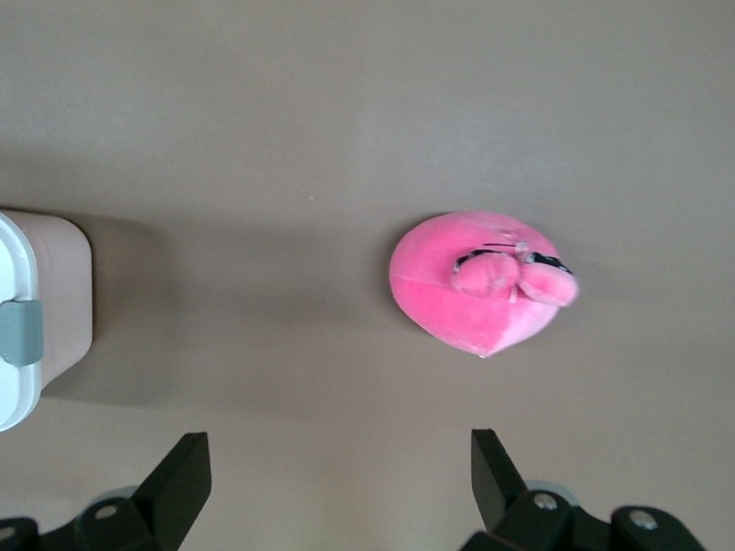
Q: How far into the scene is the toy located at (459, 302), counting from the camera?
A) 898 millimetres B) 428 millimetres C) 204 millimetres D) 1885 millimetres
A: B
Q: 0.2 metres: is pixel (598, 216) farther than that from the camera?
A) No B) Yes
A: B
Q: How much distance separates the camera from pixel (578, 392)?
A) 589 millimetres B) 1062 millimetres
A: A
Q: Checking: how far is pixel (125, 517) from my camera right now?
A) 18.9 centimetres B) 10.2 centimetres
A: B
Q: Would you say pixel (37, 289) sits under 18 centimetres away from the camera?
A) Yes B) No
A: B
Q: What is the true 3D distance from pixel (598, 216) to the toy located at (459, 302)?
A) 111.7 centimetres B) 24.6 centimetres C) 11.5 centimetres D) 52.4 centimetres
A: B
